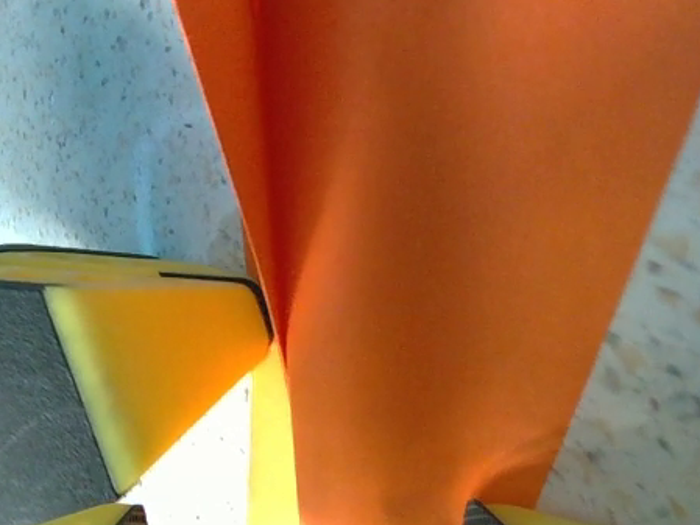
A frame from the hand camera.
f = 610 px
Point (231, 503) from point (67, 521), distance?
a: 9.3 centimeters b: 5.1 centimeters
a
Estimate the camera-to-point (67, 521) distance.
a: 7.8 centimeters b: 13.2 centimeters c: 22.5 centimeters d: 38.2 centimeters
a
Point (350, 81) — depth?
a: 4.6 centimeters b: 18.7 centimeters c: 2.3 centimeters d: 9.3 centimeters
d
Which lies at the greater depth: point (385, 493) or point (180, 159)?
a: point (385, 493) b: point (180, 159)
b
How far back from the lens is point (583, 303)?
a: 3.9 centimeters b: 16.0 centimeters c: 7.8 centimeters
c
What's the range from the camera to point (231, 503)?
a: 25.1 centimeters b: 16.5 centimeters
b
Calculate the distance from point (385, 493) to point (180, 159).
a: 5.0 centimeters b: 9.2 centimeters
b
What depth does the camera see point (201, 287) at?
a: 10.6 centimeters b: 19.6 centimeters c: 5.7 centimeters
a
